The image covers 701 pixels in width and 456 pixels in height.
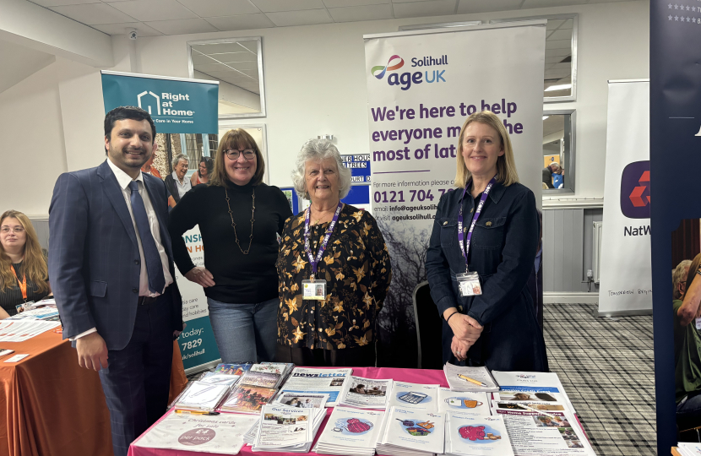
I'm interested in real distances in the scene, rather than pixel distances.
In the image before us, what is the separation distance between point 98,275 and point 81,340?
24 centimetres

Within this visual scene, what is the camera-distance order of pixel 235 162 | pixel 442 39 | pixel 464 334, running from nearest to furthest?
pixel 464 334 < pixel 235 162 < pixel 442 39

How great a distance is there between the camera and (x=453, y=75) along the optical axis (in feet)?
7.73

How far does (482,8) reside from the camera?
4.36 meters

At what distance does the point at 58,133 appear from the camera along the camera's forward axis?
5.12m

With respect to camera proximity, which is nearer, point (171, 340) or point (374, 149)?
point (171, 340)

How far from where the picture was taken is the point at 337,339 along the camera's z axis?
5.29 ft

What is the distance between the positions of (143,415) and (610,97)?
4523mm

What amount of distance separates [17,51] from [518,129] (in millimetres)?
5779

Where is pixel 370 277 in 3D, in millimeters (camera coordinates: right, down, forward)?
(86, 215, 1738)

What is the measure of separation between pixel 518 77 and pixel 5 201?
637cm

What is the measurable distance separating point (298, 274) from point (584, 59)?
4491 millimetres

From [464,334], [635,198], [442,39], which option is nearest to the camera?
[464,334]

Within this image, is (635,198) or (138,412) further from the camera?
(635,198)

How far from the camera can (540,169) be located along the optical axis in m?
2.33

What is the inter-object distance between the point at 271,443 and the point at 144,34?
17.5 ft

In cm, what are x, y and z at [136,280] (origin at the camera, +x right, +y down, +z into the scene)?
(-85, 21, 159)

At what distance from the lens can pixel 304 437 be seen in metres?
1.08

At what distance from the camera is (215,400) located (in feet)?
4.18

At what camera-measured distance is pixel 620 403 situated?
8.93 feet

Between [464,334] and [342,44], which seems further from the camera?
[342,44]

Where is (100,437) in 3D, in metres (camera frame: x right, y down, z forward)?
(-1.33, 1.11, 2.12)

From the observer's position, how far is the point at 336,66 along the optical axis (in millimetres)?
4801
